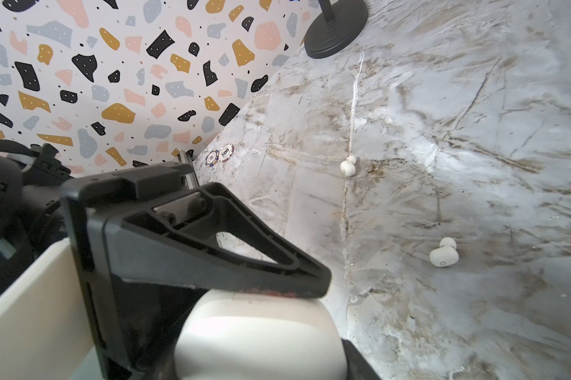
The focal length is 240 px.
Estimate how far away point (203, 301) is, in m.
0.087
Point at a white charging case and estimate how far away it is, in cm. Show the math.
Location: (260, 354)
Edges: (175, 347), (346, 363)
Apparent size = √((346 - 175)² + (363 - 347)²) = 172 px
Physical size ≈ 5.8 cm
Distance from the camera = focal length × physical size / apparent size = 240 × 5.8 / 172 = 8.1 cm
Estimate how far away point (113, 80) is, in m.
0.481
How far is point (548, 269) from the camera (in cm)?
19.0
